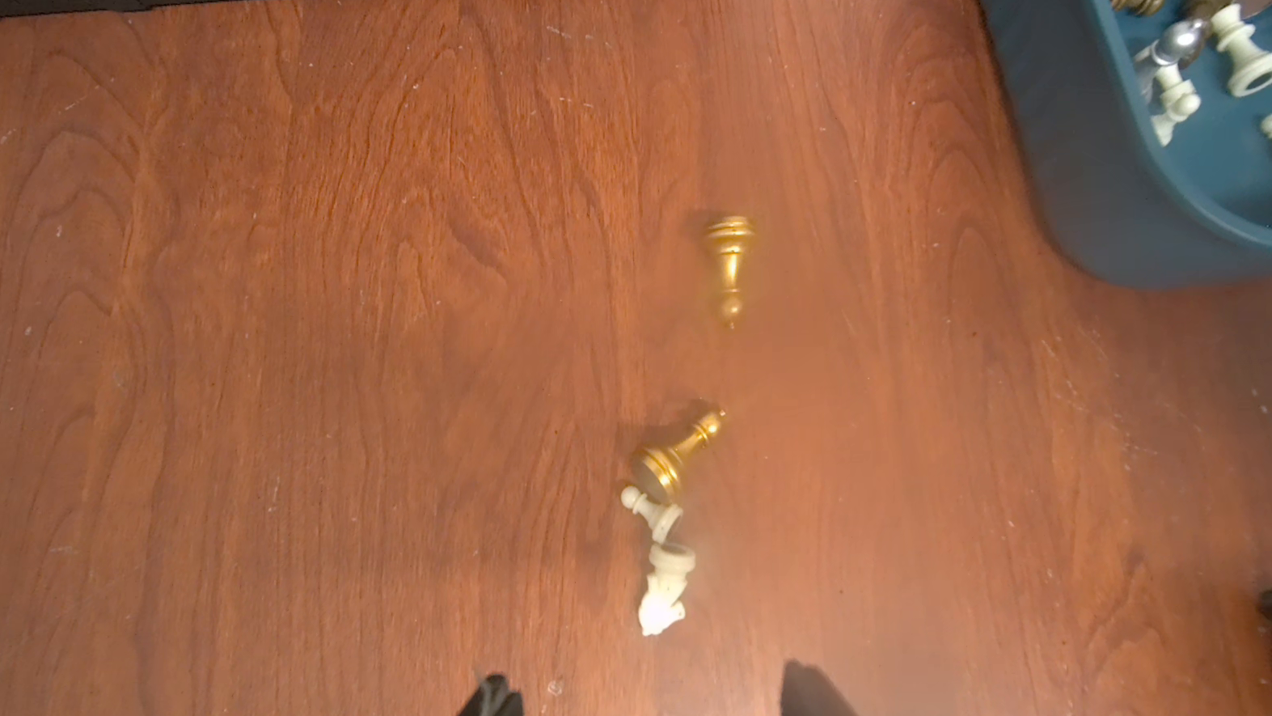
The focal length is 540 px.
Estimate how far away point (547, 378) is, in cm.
23.4
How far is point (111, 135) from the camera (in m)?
0.25
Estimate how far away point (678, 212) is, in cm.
25.3
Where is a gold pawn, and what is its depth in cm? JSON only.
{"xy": [655, 462], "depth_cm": 20.6}
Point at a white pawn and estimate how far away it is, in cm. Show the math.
Pixel: (1259, 71)
Edges: (1210, 23), (1268, 85)
Size in pixels = √((1268 − 1210)² + (85 − 23)²) = 85 px
Physical size ≈ 4.0 cm
Depth = focal length × physical size ÷ size in pixels = 540 × 4.0 ÷ 85 = 25.4 cm
